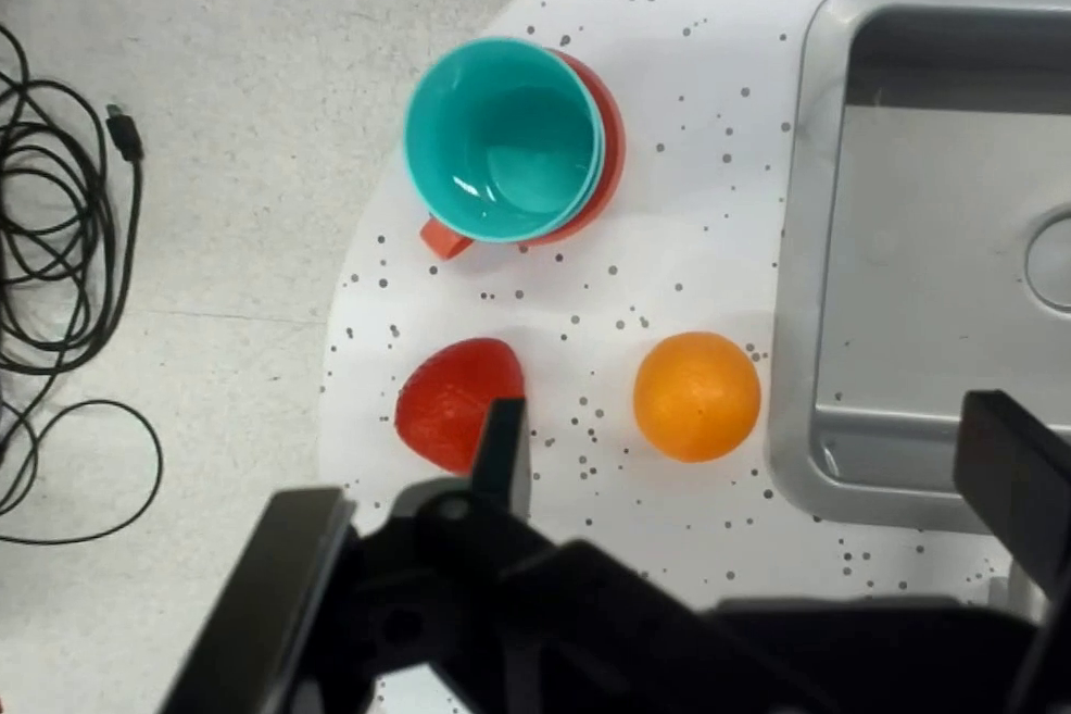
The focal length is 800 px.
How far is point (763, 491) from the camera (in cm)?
28.3
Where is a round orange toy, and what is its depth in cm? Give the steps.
Location: (695, 378)
Endpoints: (696, 332), (696, 461)
Size in pixels = 461 - 332 = 129 px
Real size ≈ 4.1 cm
Distance from the camera = focal length * real size / size in pixels = 800 * 4.1 / 129 = 25.4 cm
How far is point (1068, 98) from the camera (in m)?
0.305
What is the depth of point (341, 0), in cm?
83.4
